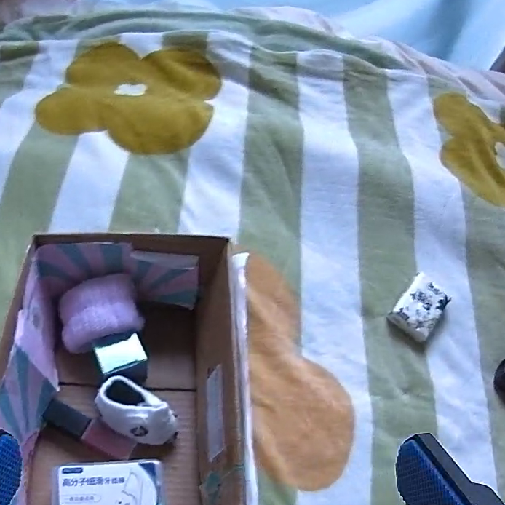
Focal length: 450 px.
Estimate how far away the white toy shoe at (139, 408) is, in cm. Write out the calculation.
Actual size: about 4.0 cm
Opposite edges: (123, 435), (149, 392)
Size in pixels = sqrt((149 - 123)^2 + (435 - 392)^2) = 50 px
Distance = focal length * actual size / size in pixels = 450 * 4.0 / 50 = 36.0 cm
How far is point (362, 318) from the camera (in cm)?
43.6
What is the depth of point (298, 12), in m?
0.645
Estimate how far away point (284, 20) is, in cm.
62.2
